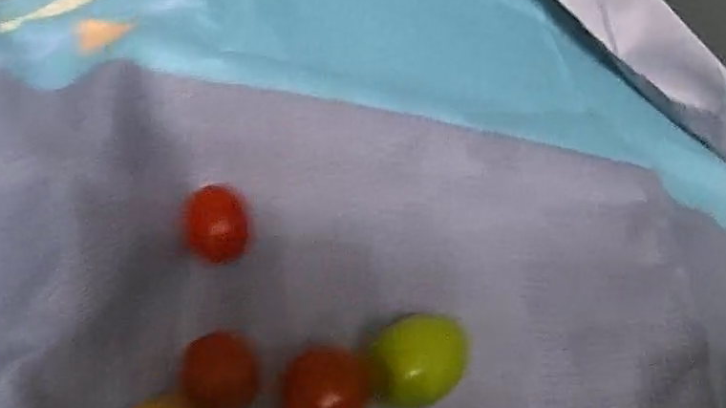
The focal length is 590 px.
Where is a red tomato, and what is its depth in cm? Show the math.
Position in the image: (218, 378)
Edge pixels: (181, 374), (259, 374)
Apparent span = 259 − 181 = 78 px
Real span ≈ 2.5 cm
Depth = focal length × real span / apparent span = 590 × 2.5 / 78 = 18.9 cm
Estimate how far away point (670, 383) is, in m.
0.24
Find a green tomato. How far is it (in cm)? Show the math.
Position in the image: (419, 356)
Edge pixels: (411, 316), (431, 403)
Apparent span = √((431 − 411)² + (403 − 316)²) = 89 px
Real span ≈ 3.2 cm
Depth = focal length × real span / apparent span = 590 × 3.2 / 89 = 21.2 cm
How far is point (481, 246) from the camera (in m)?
0.27
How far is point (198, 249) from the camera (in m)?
0.21
